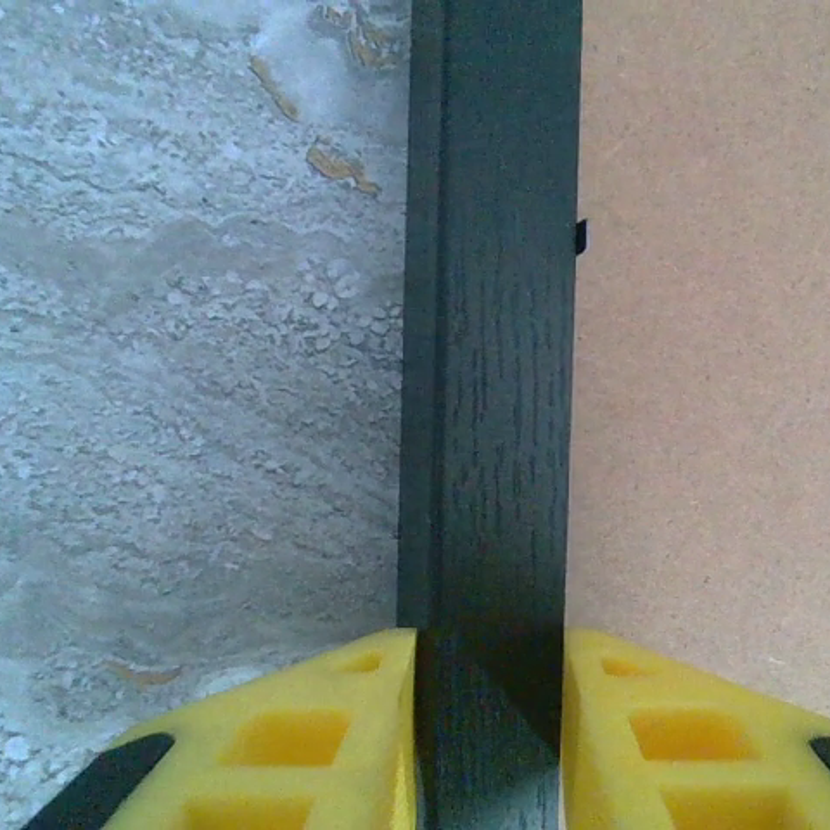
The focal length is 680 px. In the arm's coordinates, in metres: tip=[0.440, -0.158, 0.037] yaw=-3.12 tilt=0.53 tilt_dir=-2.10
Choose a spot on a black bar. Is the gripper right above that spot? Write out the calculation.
Black bar: pixel (491, 344)
Spot straight below the gripper: (490, 671)
Gap right in the image ~ -0.001 m
Gap up in the image ~ 0.044 m
Image right, in the arm's axes = (cos(yaw), sin(yaw)) = (cos(-3.12), sin(-3.12)) = (-1.000, -0.022)
Image up, in the arm's axes = (-sin(yaw), cos(yaw)) = (0.022, -1.000)
Move = gap right * image right + gap up * image up = -0.001 * (-1.000, -0.022) + 0.044 * (0.022, -1.000) = (0.002, -0.044) m
Target = tip + move = (0.440, -0.158) + (0.002, -0.044) = (0.442, -0.202) m
Length of the move = sqrt(0.002**2 + (-0.044)**2) = 0.044 m
Lined up (within 0.02 m)? 0.044 >= 0.02, so no
